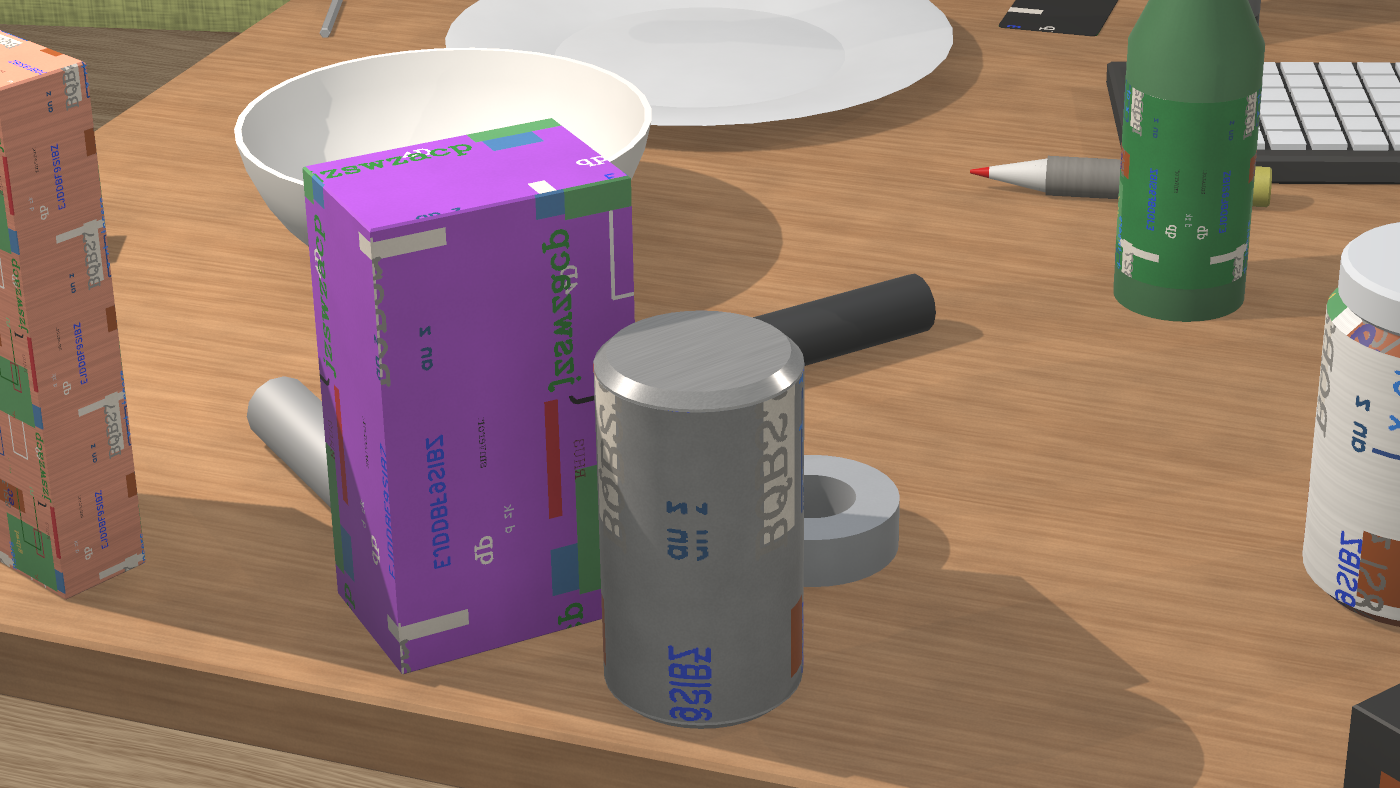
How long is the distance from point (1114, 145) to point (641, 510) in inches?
21.66

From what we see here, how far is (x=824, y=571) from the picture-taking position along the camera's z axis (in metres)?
0.975

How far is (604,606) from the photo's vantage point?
2.954ft

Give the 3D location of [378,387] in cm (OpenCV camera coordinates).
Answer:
(-10.2, -0.2, 88.3)

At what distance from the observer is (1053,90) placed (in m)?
1.411

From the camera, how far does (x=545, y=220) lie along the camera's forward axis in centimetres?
88.4

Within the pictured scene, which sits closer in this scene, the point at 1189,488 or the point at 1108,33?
the point at 1189,488

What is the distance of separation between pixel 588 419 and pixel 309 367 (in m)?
0.249

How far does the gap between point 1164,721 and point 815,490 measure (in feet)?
0.567

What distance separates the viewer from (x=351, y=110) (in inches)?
50.26

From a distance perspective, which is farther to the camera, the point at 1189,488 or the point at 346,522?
the point at 1189,488

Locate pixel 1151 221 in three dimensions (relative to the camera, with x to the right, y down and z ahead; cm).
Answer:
(18.7, -7.1, 115.2)

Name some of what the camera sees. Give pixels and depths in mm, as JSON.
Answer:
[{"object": "can", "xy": [701, 516], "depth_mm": 858}]

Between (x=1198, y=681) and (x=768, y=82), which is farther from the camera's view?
(x=768, y=82)

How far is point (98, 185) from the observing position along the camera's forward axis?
0.931 metres

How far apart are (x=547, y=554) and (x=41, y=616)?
0.181m

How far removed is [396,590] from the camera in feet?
2.999

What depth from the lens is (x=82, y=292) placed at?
3.082 feet
